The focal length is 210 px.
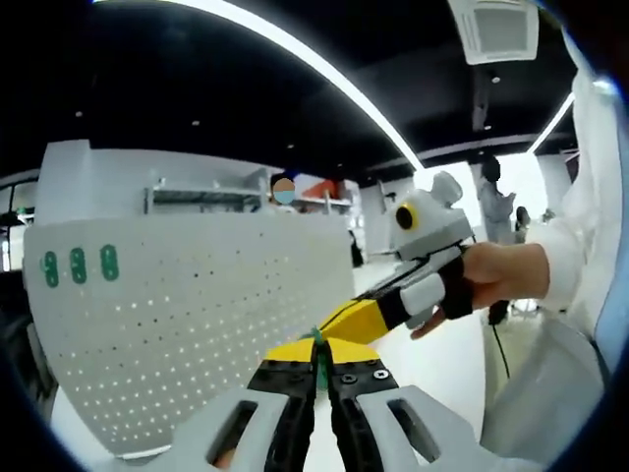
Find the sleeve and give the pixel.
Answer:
(580, 246)

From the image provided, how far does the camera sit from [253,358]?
31.0 centimetres

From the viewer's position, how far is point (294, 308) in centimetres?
40.1

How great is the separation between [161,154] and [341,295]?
293.3cm

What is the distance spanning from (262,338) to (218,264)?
0.154 meters

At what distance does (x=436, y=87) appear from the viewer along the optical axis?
199.7 centimetres

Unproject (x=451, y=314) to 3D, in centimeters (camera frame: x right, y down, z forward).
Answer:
(13.3, 7.3, 16.6)

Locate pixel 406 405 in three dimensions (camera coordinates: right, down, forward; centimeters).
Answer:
(2.8, 5.1, 4.5)

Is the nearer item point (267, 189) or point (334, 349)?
point (334, 349)

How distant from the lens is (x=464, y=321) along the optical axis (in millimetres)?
495

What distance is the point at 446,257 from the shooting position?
0.140m

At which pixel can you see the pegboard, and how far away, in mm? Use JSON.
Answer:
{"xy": [187, 334], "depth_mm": 233}

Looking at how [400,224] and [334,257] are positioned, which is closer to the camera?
[400,224]

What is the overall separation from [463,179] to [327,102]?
3886 millimetres

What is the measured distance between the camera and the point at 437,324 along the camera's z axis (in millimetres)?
189

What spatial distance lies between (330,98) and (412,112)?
1476mm

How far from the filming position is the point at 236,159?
300.0 cm

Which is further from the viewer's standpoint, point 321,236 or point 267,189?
point 267,189

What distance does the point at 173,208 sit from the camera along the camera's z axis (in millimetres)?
2138
